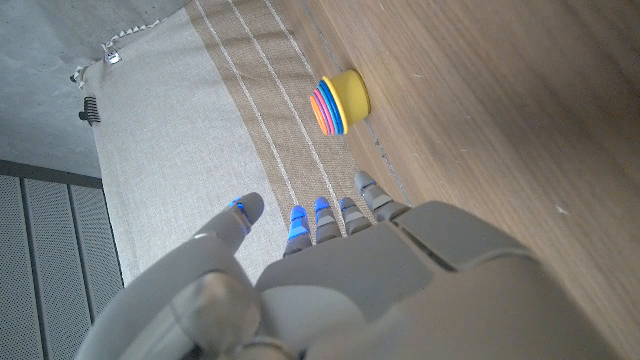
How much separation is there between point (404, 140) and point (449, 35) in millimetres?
134

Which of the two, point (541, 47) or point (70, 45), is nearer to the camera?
point (541, 47)

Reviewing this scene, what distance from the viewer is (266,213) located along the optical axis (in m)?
0.667

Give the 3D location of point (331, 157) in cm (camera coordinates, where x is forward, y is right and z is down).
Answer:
(66.4, 4.9, -7.5)

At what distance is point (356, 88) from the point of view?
313mm

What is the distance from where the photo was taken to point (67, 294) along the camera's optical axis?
3.548 feet

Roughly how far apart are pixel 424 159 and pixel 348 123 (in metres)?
0.130

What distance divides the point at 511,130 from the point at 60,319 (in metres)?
1.674

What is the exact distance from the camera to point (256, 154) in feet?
2.316

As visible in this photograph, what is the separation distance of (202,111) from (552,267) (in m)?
0.866

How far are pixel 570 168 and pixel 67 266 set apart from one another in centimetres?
173.6

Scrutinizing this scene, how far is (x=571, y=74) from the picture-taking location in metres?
0.087

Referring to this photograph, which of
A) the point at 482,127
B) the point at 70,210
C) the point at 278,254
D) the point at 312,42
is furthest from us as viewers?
the point at 70,210

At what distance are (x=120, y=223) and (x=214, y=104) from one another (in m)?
0.477

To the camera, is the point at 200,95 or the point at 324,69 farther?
the point at 200,95

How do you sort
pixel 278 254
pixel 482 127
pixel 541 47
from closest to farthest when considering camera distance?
1. pixel 541 47
2. pixel 482 127
3. pixel 278 254

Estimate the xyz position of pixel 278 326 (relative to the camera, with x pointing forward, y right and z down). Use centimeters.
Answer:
(5.3, -0.9, 3.1)

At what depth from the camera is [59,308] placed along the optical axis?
3.417ft

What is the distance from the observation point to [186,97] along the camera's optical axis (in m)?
0.782

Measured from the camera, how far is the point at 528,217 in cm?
13.6

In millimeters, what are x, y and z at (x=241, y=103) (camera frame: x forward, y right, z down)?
(745, -245, -250)

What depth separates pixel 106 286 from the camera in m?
1.220

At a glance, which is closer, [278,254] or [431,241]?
[431,241]
